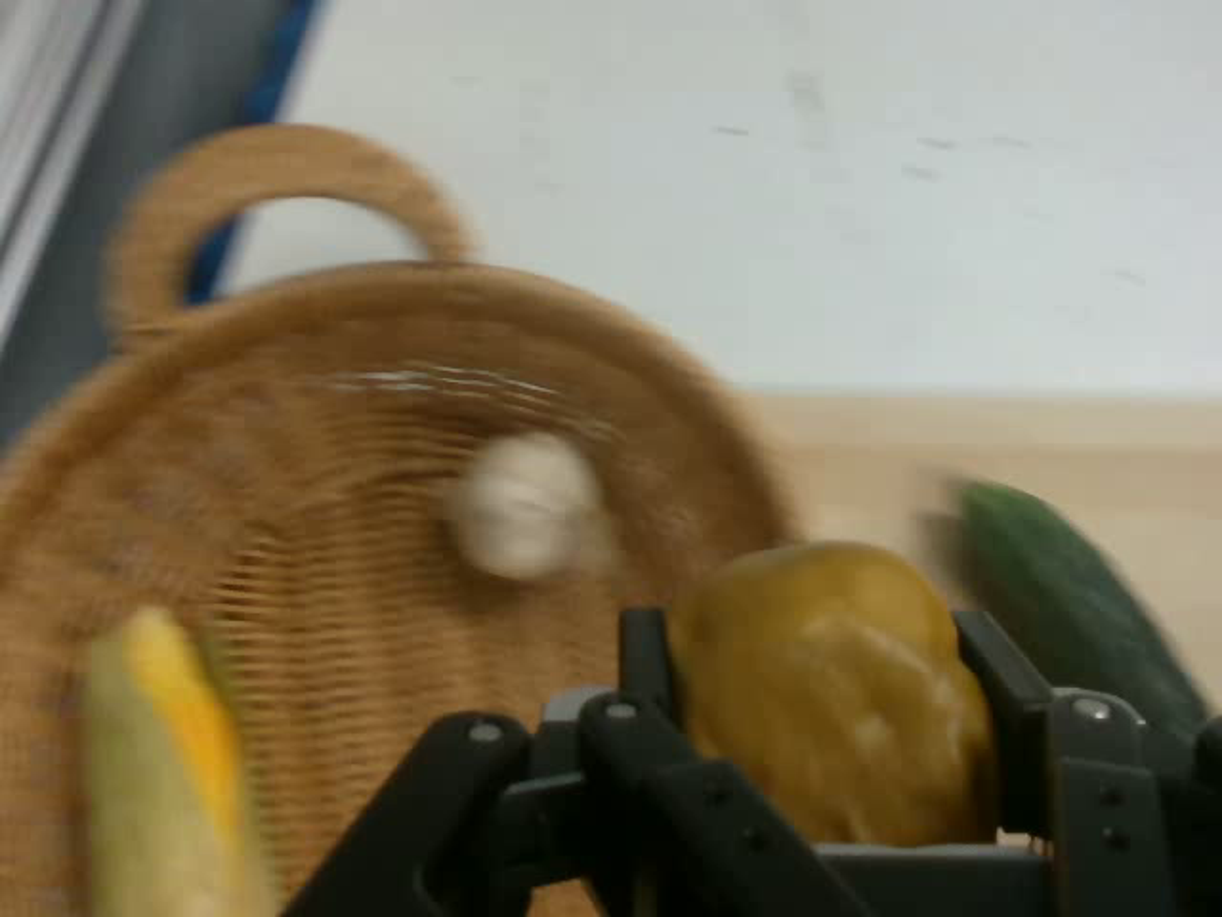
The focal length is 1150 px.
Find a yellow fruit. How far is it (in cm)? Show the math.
Position in the image: (825, 679)
Edge pixels: (683, 709), (976, 685)
Size in pixels = √((976 - 683)² + (709 - 685)²) = 294 px
Physical size ≈ 3.9 cm
Distance from the camera = focal length × physical size / size in pixels = 1150 × 3.9 / 294 = 15.3 cm
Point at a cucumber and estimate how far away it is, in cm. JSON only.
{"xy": [1051, 587], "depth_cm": 38.5}
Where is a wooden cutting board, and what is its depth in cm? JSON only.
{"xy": [871, 467], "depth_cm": 42.3}
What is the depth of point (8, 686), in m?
0.346
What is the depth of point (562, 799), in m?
0.130
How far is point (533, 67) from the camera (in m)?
0.489
